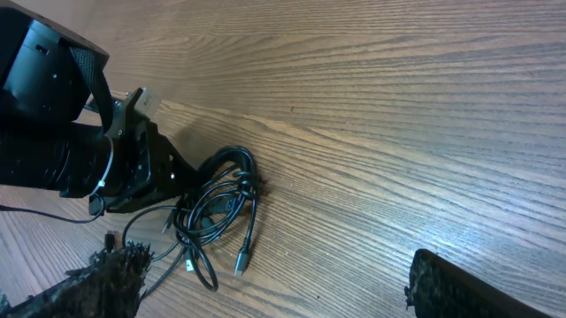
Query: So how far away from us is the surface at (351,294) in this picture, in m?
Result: 0.244
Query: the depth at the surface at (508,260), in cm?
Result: 20.2
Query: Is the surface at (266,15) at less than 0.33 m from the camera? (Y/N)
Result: N
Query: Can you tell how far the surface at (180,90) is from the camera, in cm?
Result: 45.7
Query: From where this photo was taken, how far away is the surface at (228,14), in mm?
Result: 461
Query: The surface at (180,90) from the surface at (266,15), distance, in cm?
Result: 17.6
